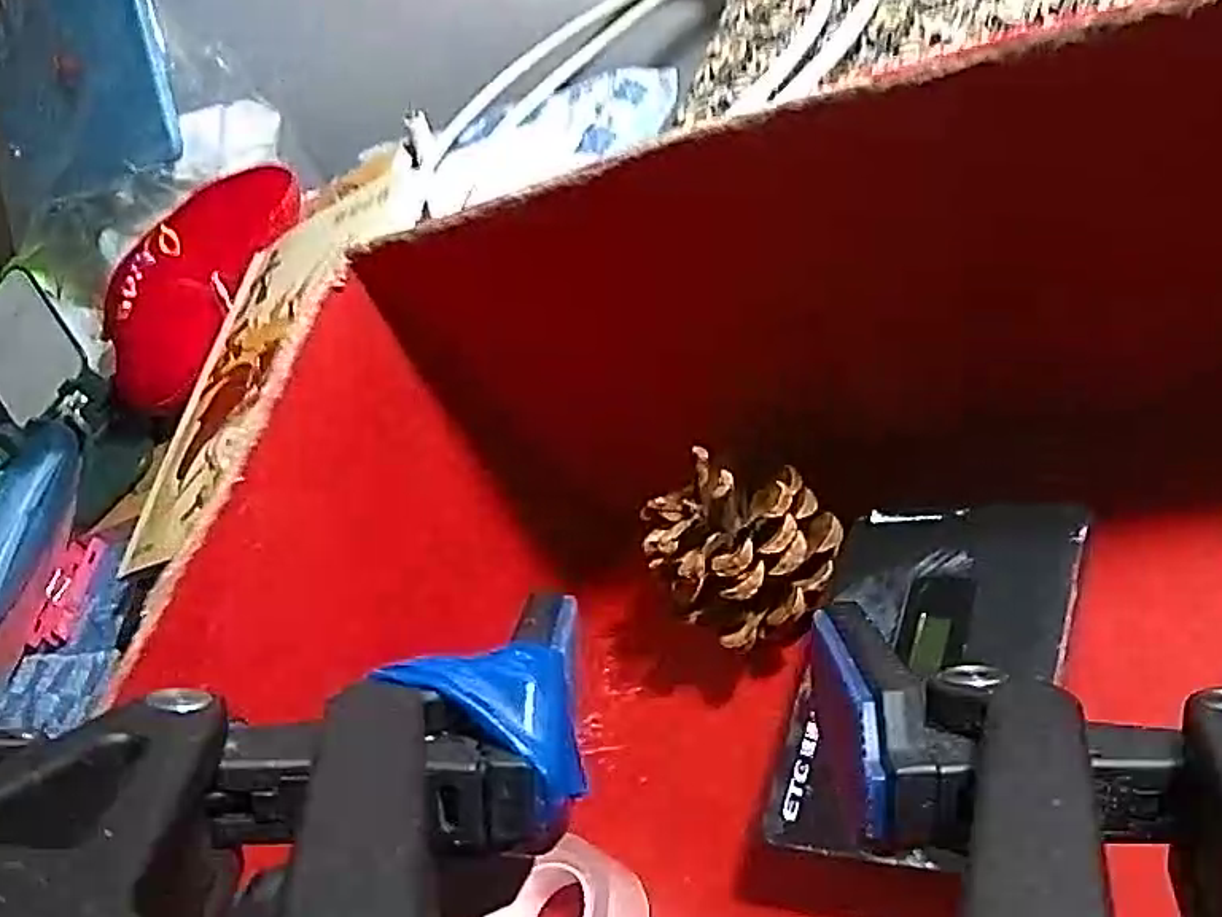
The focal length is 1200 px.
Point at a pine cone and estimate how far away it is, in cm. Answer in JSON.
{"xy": [740, 545], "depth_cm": 28.8}
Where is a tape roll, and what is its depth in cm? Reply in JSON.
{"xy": [565, 903], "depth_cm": 27.7}
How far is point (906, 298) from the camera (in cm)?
27.4
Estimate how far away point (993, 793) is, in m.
0.077
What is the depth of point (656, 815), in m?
0.289
